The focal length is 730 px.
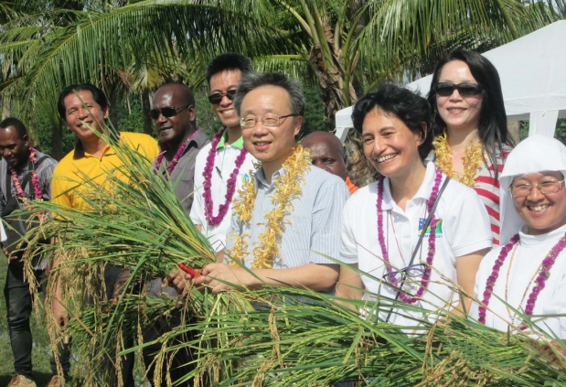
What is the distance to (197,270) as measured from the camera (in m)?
2.69

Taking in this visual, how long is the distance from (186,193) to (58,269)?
3.73ft

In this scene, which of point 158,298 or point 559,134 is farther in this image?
point 559,134

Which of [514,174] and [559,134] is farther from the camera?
[559,134]

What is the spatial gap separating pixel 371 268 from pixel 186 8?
8.93m

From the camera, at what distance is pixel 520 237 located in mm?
2382

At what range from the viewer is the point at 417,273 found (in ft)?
8.24

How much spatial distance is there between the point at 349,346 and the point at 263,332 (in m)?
0.29

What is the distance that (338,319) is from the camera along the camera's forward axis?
200cm

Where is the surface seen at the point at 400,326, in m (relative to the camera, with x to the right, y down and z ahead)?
(0.32, 0.36, 1.96)

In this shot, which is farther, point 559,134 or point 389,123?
point 559,134

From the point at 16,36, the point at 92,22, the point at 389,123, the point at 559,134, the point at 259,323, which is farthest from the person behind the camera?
the point at 559,134

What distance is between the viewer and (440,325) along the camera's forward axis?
1.80 meters

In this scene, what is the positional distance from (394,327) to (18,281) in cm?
427

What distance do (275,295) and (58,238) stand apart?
101 centimetres

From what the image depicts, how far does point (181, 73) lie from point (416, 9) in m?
9.33

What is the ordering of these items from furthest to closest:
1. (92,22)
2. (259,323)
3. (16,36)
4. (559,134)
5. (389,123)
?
(559,134)
(16,36)
(92,22)
(389,123)
(259,323)

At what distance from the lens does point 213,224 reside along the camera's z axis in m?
3.50

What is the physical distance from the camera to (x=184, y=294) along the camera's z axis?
2.67 m

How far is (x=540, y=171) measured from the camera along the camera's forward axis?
229 cm

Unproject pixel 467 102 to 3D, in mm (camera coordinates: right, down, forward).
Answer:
(736, -360, 2889)

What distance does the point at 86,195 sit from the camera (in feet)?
10.5

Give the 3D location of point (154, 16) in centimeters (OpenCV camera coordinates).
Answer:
(-190, -263, 1080)
